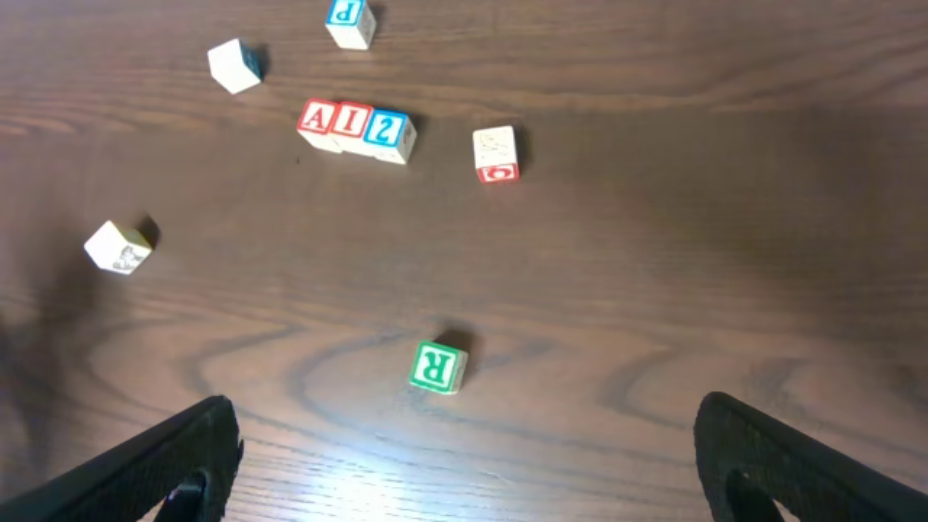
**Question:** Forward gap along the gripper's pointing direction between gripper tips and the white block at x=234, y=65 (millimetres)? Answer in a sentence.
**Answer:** The fingertips would draw level with the white block at x=234, y=65 after a forward move of 372 mm.

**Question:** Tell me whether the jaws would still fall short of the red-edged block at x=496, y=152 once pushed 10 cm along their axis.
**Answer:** Yep

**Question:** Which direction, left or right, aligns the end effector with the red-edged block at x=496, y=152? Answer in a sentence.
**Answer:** The side of the gripper that the red-edged block at x=496, y=152 is on is the right.

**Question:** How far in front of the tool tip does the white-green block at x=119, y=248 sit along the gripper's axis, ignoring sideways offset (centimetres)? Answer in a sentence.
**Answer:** The fingertips would draw level with the white-green block at x=119, y=248 after a forward move of 28.2 cm.

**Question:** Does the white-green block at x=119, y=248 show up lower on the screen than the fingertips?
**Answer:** Nope.

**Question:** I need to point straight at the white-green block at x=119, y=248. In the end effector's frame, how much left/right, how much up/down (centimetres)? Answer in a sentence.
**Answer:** In the tool frame, pointing the fingers straight at the white-green block at x=119, y=248 calls for a shift of 28.5 cm to the left and 8.2 cm down.

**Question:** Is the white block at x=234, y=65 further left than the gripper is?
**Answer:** Yep

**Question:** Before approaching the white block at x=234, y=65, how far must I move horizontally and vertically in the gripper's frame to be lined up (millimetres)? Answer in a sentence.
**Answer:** The alignment correction needed for the white block at x=234, y=65 in gripper coordinates is 201 mm to the left and 55 mm up.

